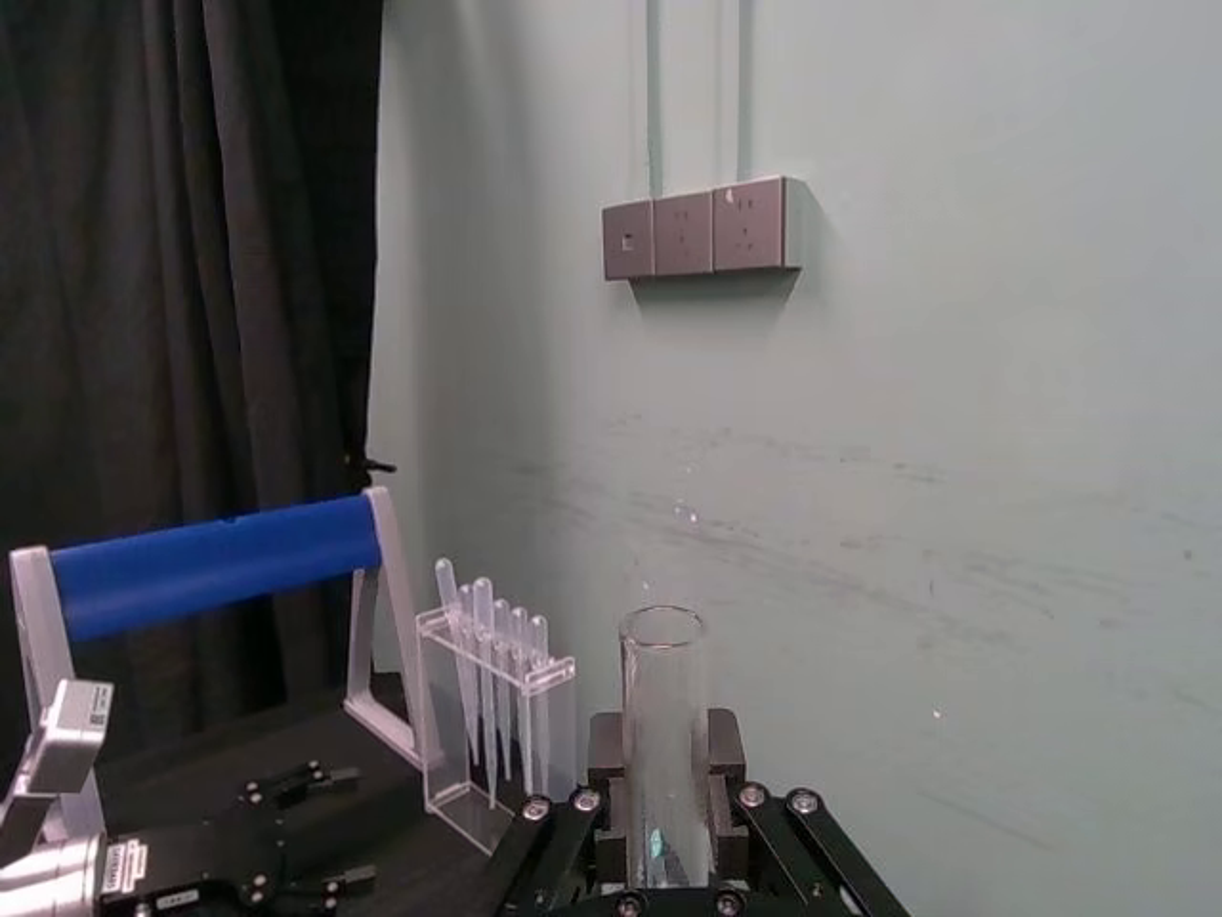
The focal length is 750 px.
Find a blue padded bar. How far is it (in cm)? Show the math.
Location: (125, 583)
Edges: (209, 522), (225, 602)
Size in pixels = √((225 − 209)² + (602 − 522)²) = 82 px
Actual size ≈ 7.0 cm
Distance from the camera = focal length × actual size ÷ size in pixels = 750 × 7.0 ÷ 82 = 64.0 cm
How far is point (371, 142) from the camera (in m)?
1.257
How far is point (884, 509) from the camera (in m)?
0.755
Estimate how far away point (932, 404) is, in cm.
70.6
